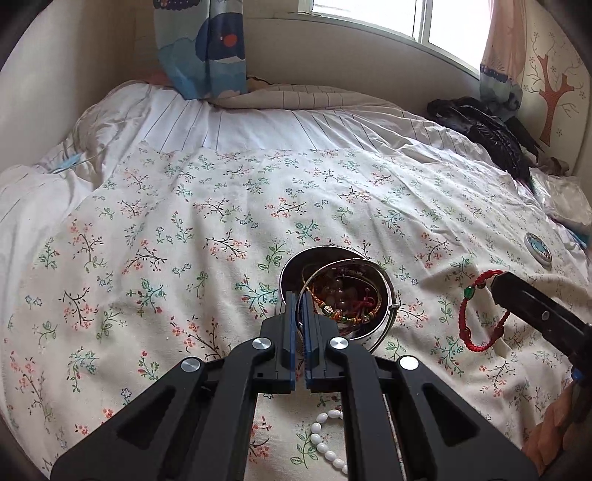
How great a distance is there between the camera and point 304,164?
44.5 cm

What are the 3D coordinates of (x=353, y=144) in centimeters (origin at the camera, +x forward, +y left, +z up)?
(56.7, -16.1, 26.1)

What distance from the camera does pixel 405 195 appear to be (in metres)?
0.373

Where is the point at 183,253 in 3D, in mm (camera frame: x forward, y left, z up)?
(260, 137, -16)

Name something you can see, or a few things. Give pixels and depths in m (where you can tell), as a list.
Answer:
- thin silver bangle [370, 265]
- white bead bracelet [326, 440]
- black jacket [492, 130]
- curtain [204, 44]
- flowered bedspread [222, 207]: 0.321 m
- white striped quilt [259, 122]: 0.612 m

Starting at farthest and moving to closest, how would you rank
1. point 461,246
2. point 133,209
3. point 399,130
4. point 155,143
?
point 399,130 → point 155,143 → point 133,209 → point 461,246

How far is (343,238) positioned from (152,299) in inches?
9.21

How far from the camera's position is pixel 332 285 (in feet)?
0.706

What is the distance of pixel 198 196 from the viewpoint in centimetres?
34.8

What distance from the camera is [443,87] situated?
821 millimetres

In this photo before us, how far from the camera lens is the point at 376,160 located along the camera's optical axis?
1.528ft

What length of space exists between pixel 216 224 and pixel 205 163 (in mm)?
210

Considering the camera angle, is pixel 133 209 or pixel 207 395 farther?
pixel 133 209

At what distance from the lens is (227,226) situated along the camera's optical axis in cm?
28.8

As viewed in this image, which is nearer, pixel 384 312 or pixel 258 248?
pixel 384 312

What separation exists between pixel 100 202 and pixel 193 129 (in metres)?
0.362

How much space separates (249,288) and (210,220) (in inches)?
4.74

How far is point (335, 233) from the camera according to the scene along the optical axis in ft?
0.960
